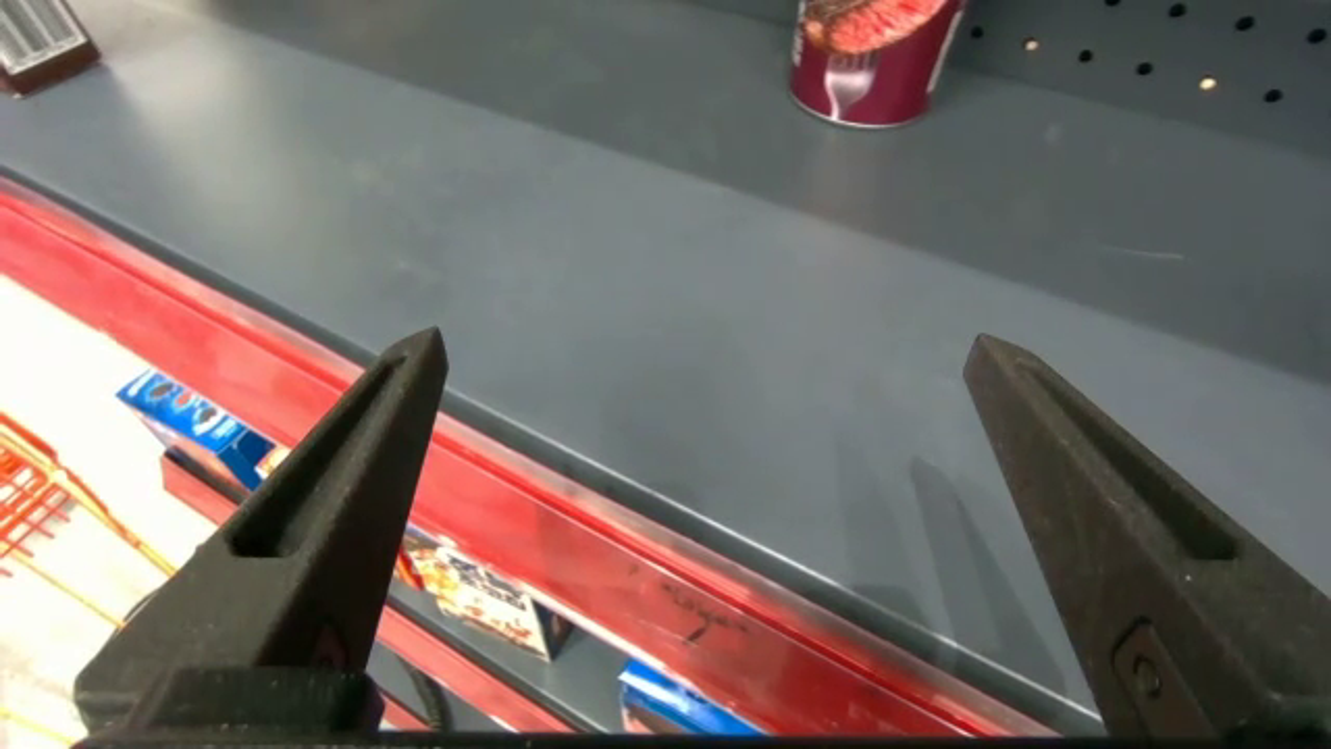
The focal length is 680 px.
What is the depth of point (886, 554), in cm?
18.9
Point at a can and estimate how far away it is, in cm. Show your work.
Location: (870, 42)
Endpoints: (793, 64), (943, 64)
Size in the image = 943 - 793 = 150 px
Actual size: about 7.3 cm
Distance = focal length * actual size / size in the image = 680 * 7.3 / 150 = 33.1 cm
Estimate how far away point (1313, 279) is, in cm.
25.7
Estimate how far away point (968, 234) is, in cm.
27.2
